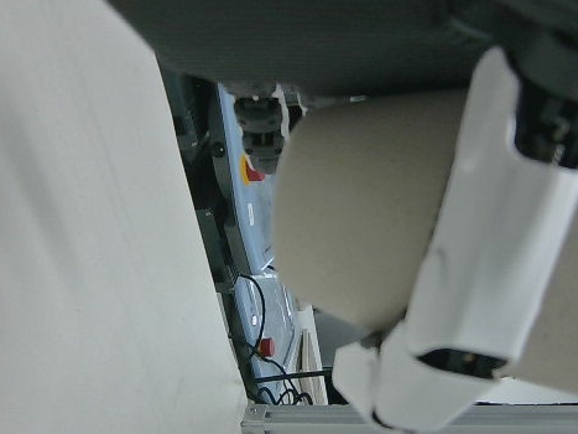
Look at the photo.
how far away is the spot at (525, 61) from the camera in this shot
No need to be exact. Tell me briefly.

From where the picture was taken, the spot at (525, 61) is about 7 centimetres away.

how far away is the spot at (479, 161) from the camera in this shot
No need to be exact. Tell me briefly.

From where the picture was taken, the spot at (479, 161) is about 8 centimetres away.

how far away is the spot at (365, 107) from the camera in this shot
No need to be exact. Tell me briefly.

From where the picture was taken, the spot at (365, 107) is about 11 centimetres away.

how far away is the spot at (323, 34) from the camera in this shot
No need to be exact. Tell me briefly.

From where the picture was taken, the spot at (323, 34) is about 8 centimetres away.

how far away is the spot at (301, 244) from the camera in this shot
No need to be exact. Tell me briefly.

From where the picture was taken, the spot at (301, 244) is about 11 centimetres away.

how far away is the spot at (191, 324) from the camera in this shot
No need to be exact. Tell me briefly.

From where the picture was taken, the spot at (191, 324) is about 52 centimetres away.

